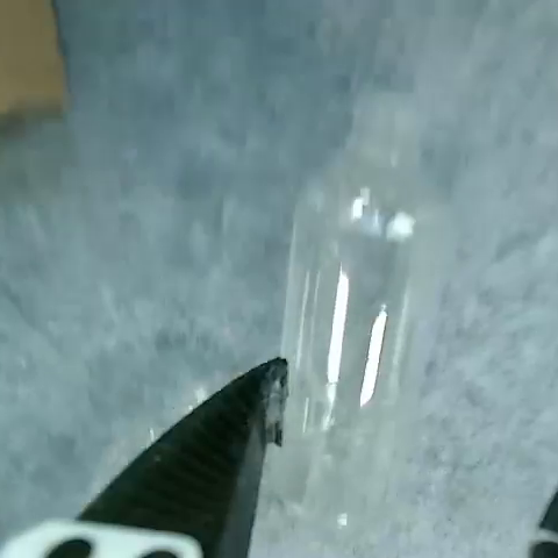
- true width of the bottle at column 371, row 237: 4.8 centimetres.
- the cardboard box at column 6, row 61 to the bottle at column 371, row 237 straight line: 10.4 centimetres.
